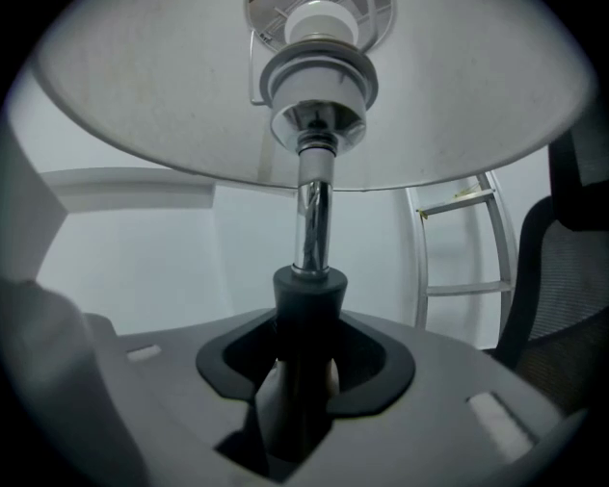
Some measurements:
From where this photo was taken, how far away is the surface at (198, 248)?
71.7 centimeters or so.

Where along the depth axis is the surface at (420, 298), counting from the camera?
The surface at (420, 298) sits about 53.0 centimeters away.

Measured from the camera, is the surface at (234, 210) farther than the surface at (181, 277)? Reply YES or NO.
YES.

